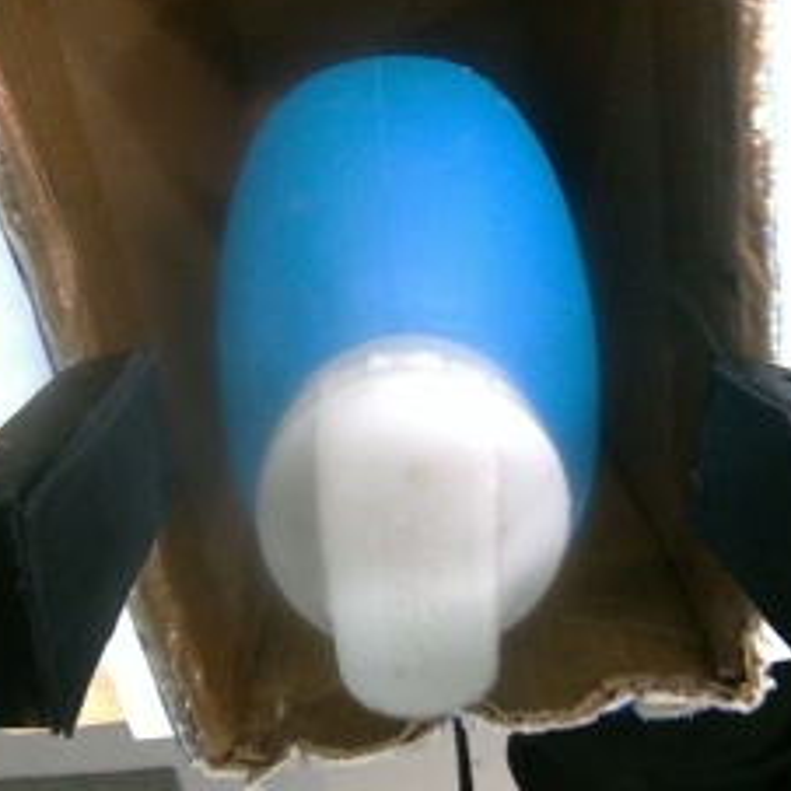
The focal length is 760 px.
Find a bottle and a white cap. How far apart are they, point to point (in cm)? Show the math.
Bottle: pixel (411, 365), depth ≈ 8.4 cm
White cap: pixel (411, 495), depth ≈ 8.3 cm
Offset across the image ≈ 1.4 cm
Depth offset = 8.4 - 8.3 = 0.1 cm
Total distance = √(offset across the image² + depth offset²) = √(1.4² + 0.1²) = 1.4 cm
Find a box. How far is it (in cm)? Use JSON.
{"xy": [124, 57], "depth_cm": 14.4}
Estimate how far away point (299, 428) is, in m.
0.08
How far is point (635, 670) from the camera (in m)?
0.12
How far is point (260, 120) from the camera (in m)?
0.25
